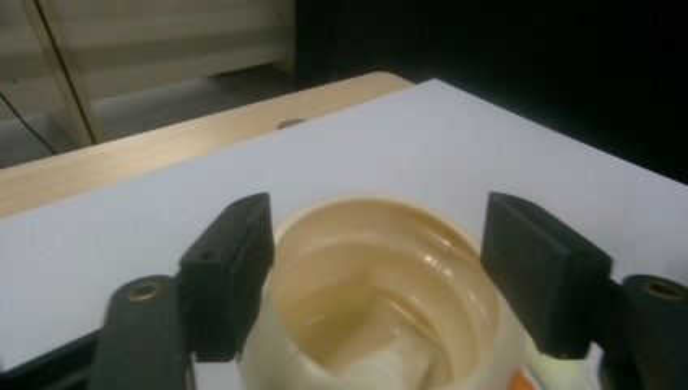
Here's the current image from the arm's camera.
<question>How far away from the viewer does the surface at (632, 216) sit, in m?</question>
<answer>0.326 metres</answer>
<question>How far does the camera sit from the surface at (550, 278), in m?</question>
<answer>0.072 metres</answer>
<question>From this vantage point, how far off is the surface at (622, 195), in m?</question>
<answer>0.351 metres</answer>
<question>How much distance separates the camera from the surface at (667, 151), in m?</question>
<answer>0.592 metres</answer>
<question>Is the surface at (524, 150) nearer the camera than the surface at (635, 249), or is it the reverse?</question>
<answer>The surface at (635, 249)</answer>
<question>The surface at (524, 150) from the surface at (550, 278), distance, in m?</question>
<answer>0.373 metres</answer>
